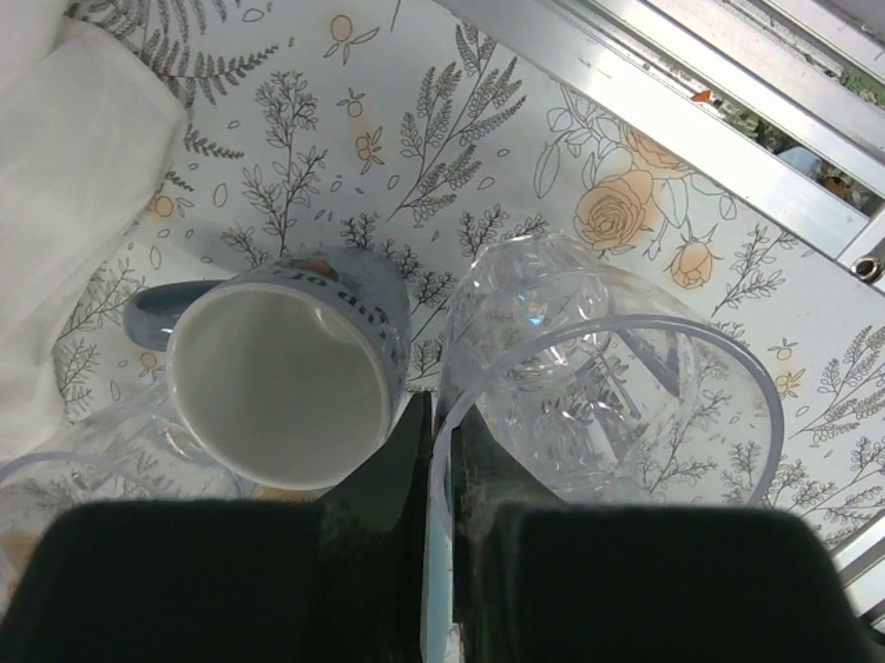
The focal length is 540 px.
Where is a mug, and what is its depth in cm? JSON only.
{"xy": [286, 359], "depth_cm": 20.3}
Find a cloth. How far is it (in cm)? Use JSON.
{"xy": [90, 125], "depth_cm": 20.0}
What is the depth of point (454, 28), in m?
0.193
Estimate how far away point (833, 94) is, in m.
0.224
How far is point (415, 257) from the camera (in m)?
0.228
